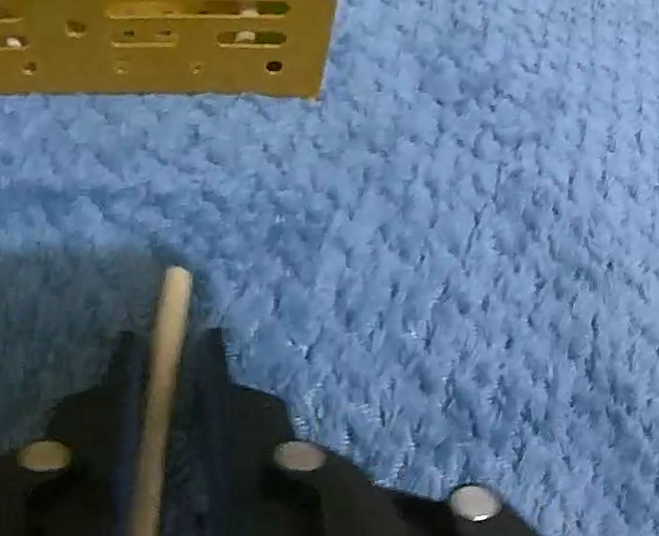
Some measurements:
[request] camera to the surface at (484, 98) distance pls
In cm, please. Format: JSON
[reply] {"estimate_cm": 19}
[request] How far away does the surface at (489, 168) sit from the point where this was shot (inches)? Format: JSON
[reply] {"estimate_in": 7}
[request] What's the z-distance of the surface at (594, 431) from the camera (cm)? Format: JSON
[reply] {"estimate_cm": 14}
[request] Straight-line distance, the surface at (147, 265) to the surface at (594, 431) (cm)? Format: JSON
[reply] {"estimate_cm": 12}
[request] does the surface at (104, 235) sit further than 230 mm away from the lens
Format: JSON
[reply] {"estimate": false}
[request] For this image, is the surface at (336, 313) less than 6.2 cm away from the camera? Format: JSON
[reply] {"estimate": false}
